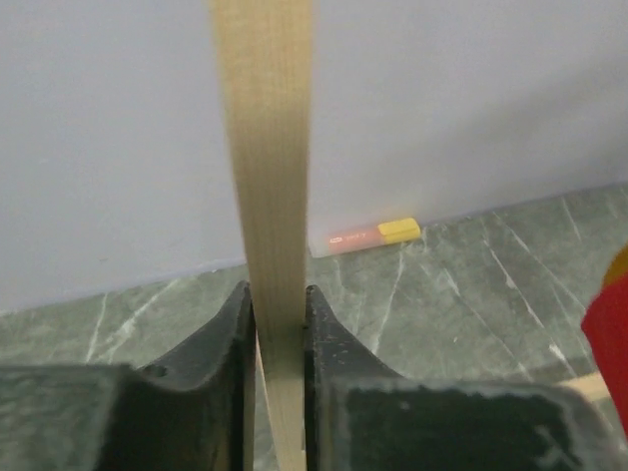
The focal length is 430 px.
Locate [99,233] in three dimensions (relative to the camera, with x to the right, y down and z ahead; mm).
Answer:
(-185, -2, 365)

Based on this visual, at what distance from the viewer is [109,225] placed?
362mm

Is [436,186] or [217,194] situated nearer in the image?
[217,194]

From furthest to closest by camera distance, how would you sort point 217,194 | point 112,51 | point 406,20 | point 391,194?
point 391,194 → point 217,194 → point 406,20 → point 112,51

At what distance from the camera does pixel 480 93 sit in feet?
1.21

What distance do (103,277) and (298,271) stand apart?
36.7cm

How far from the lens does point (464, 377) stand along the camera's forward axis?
36.9 centimetres

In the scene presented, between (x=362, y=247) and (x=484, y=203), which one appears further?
(x=484, y=203)

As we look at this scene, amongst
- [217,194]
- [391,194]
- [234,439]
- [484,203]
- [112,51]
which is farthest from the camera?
[484,203]

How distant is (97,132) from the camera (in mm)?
300

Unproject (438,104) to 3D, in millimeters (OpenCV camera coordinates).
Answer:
(105, -110, 365)

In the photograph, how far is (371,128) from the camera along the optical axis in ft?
1.20

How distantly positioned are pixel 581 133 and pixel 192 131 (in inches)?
15.25

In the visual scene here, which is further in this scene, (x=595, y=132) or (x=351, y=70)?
(x=595, y=132)

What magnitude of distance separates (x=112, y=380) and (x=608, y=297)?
7.64 inches

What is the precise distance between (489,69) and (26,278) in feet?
1.44

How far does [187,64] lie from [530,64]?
27.8cm

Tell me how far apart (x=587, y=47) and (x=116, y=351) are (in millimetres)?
479

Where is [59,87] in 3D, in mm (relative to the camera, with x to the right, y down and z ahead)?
(-163, -95, 271)

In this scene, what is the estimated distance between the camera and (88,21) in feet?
0.81

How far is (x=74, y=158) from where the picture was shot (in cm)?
30.9

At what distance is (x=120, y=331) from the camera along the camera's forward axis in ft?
1.25

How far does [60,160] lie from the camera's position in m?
0.31
